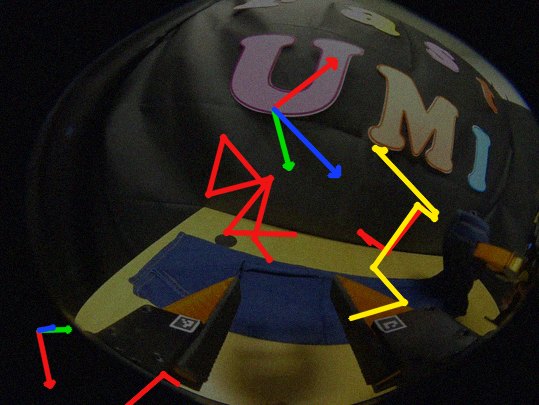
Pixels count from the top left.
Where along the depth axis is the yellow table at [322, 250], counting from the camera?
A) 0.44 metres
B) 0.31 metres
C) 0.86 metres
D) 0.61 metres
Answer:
A) 0.44 metres
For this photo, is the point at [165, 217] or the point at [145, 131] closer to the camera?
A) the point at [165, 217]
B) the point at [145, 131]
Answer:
B) the point at [145, 131]
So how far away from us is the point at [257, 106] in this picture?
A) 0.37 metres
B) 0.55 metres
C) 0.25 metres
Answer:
A) 0.37 metres
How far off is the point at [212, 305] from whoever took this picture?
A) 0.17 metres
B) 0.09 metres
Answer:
B) 0.09 metres
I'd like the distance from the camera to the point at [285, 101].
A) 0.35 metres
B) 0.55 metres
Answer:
A) 0.35 metres
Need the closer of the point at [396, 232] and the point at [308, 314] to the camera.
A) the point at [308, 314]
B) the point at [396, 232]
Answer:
A) the point at [308, 314]
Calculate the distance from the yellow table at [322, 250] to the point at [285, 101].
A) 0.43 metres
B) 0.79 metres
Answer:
A) 0.43 metres
